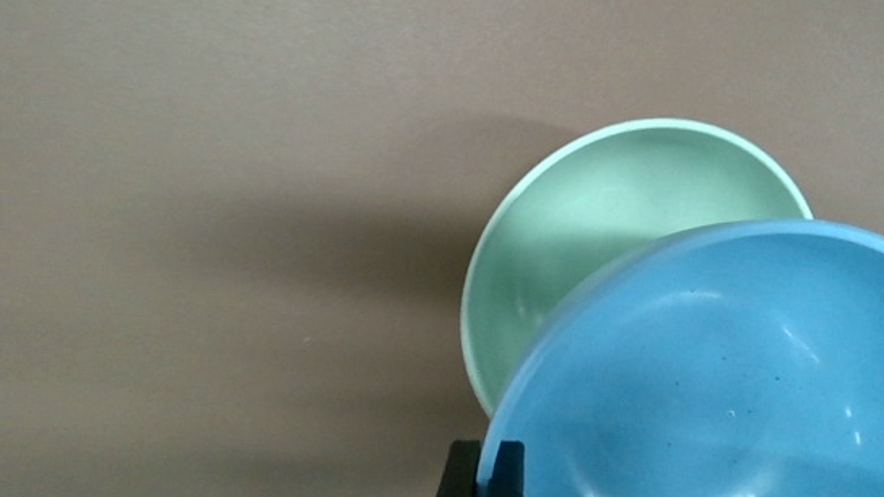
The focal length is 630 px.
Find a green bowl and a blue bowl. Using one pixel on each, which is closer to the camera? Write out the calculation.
Green bowl: pixel (600, 226), depth ~ 24.9 cm
Blue bowl: pixel (754, 432), depth ~ 18.1 cm
Comparison: 18.1 < 24.9
Answer: blue bowl
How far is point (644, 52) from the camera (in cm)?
25.4
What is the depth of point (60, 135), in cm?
22.3
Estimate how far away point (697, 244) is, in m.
0.131
